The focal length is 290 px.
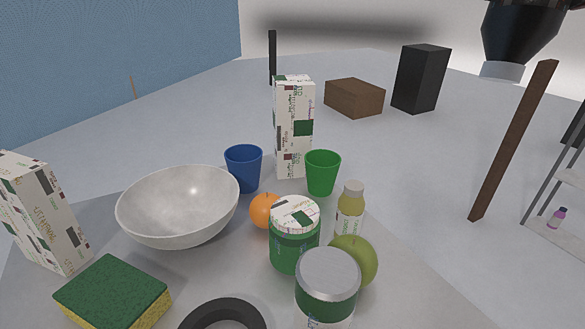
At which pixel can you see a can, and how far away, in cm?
[326, 289], 27.0 cm

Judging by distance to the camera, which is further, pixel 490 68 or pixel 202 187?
pixel 202 187

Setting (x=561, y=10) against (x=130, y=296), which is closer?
(x=561, y=10)

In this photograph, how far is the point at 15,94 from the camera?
6.829 ft

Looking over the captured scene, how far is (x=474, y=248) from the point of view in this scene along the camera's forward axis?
4.656 ft

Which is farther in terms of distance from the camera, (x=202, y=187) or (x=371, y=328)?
(x=202, y=187)

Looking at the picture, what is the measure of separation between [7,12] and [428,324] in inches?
114.04

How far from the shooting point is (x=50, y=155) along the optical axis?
81.82 inches

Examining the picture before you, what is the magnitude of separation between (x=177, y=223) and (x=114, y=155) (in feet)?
6.348

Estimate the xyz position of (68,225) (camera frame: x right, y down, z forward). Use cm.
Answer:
(-30.7, 8.4, 39.8)

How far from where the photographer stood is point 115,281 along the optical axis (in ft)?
1.201

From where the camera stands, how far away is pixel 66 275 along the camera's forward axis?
41.1cm

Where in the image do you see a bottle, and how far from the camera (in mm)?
(517,35), 216 mm

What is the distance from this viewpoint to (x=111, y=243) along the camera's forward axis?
47.0 cm

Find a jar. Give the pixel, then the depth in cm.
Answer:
(292, 231), 37.6 cm

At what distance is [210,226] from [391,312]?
0.885ft

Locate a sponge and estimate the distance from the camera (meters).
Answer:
[113,296], 0.348 meters

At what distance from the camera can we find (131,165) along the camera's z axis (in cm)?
198.5

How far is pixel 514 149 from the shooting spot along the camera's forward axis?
1.367 m

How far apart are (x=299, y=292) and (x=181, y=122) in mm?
2577

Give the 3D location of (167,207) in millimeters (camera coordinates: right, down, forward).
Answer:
(-227, 79, 527)
